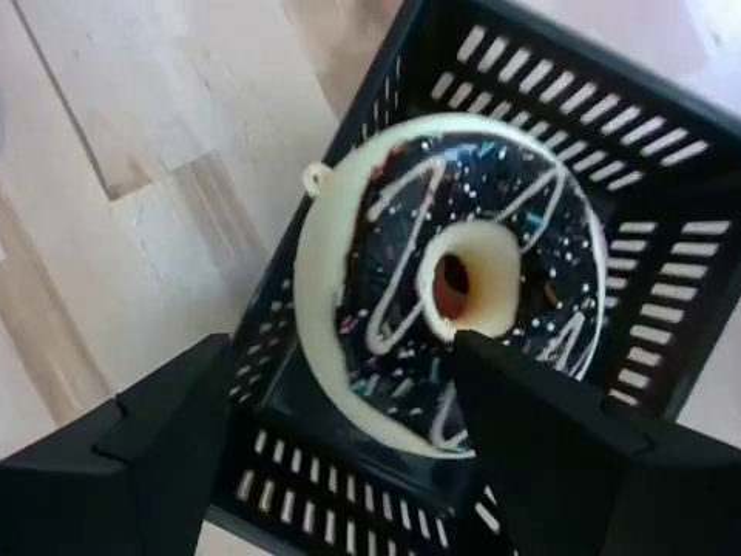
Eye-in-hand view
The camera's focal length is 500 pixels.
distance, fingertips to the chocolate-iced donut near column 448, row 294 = 4.0 cm
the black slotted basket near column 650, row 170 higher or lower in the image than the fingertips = higher
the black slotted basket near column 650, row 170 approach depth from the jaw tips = 6.1 cm
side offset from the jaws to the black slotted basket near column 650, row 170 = right 9.7 cm
